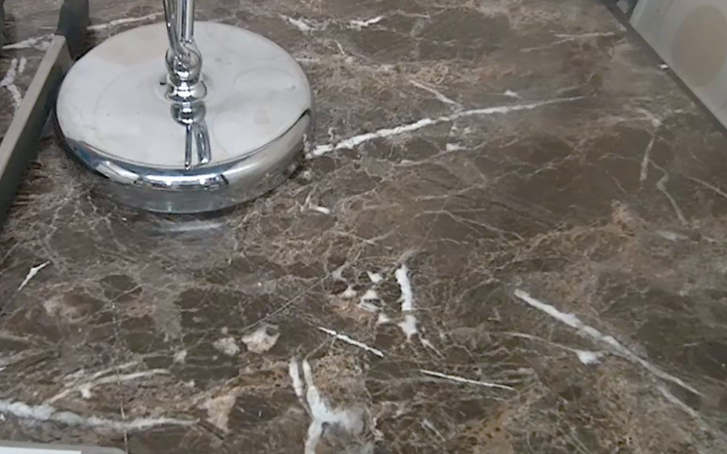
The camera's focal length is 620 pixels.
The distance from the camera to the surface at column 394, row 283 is 29.8 cm.
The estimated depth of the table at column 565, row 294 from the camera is 30.9 cm.
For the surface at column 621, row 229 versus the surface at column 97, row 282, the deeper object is the surface at column 621, row 229.
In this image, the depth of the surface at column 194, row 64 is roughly 33.1 cm.
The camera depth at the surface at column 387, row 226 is 32.3 cm.
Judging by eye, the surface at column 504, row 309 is 29.6 cm from the camera.
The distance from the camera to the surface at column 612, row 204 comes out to 35.9 cm.
